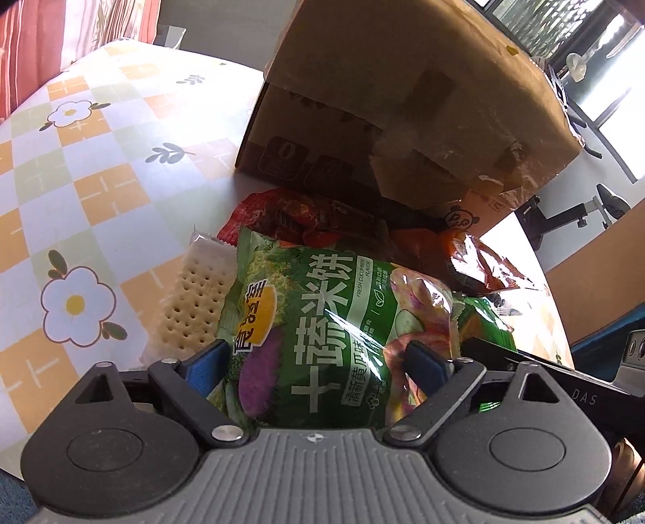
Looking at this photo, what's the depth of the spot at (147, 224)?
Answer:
Roughly 200 millimetres
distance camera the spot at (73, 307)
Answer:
Roughly 144 millimetres
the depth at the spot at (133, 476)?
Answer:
Roughly 38 millimetres
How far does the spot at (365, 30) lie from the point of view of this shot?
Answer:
Roughly 160 millimetres
